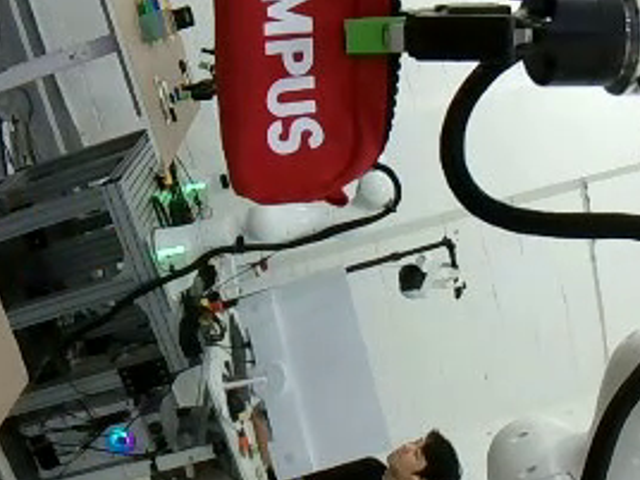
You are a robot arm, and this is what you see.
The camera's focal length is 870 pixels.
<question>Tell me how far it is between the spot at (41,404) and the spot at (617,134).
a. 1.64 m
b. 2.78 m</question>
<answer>b</answer>
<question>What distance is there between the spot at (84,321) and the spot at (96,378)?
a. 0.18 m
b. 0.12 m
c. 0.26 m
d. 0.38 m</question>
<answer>a</answer>
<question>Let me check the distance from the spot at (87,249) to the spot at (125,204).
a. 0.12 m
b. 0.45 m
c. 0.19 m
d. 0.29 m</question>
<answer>c</answer>
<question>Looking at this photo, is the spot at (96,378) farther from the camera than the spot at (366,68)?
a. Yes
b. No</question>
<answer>a</answer>
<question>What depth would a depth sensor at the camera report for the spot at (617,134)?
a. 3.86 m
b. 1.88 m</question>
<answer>a</answer>
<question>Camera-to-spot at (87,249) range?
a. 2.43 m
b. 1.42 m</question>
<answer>a</answer>
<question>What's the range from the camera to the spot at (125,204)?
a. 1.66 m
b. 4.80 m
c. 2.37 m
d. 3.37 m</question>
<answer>c</answer>
